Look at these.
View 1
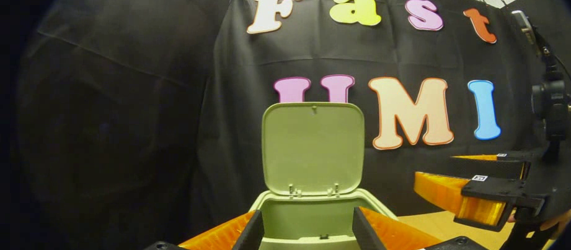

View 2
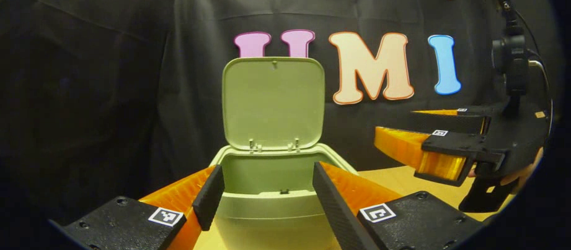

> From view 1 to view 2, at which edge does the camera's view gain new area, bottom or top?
bottom
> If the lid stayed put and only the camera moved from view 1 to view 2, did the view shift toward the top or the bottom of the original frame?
the bottom
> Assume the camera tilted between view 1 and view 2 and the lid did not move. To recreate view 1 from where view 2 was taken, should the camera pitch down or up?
up
